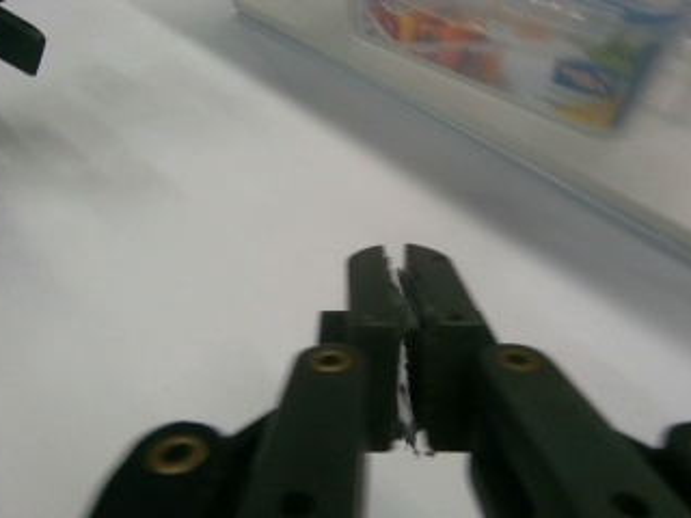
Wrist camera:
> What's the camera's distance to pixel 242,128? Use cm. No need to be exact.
approx. 29 cm
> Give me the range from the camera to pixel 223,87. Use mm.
approx. 316 mm
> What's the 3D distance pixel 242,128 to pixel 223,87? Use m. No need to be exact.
approx. 0.05 m
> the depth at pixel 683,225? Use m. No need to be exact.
approx. 0.21 m
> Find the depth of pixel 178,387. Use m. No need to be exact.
approx. 0.20 m
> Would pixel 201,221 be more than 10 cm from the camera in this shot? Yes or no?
yes
